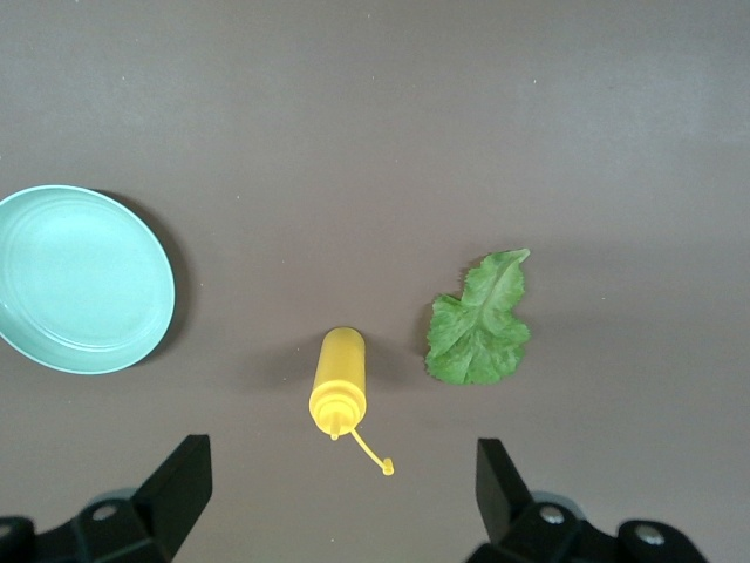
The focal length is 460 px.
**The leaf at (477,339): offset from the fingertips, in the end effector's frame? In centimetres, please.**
You'd move 12.4 centimetres right, 4.2 centimetres down and 33.6 centimetres forward.

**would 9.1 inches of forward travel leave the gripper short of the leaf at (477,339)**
yes

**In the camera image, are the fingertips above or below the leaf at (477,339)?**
In the camera image, the fingertips are below the leaf at (477,339).

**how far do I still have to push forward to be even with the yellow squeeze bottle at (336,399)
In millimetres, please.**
197 millimetres in the pointing direction.

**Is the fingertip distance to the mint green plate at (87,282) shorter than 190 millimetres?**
no

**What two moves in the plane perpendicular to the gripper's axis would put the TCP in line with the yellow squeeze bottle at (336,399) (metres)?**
Shift 0.021 metres left and 0.057 metres down.

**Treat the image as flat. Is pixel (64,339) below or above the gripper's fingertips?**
In the image, pixel (64,339) is above the gripper's fingertips.

